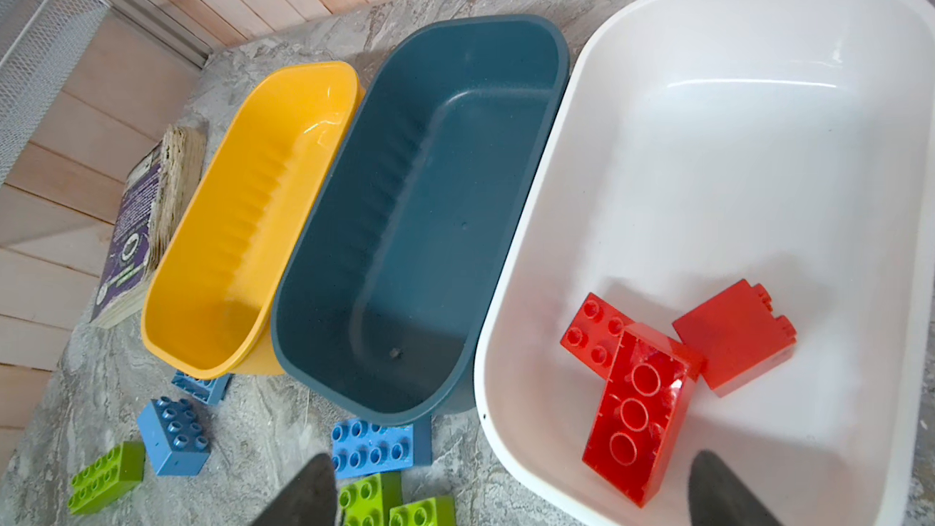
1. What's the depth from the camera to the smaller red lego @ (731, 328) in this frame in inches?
Around 8.3 inches.
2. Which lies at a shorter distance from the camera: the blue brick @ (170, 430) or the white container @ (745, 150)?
The white container.
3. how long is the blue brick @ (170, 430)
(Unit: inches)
Around 2.6 inches.
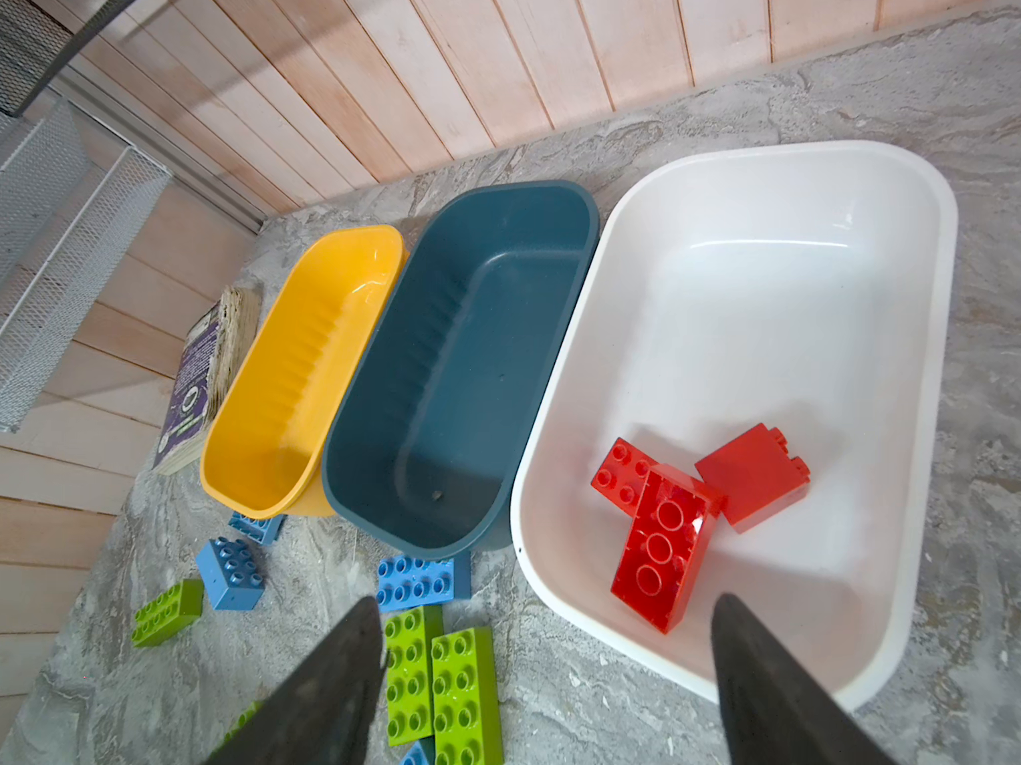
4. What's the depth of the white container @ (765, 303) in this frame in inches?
Around 10.8 inches.
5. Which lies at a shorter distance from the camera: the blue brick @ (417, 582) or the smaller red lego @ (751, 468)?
The smaller red lego.
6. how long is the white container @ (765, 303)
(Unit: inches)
Around 9.7 inches.
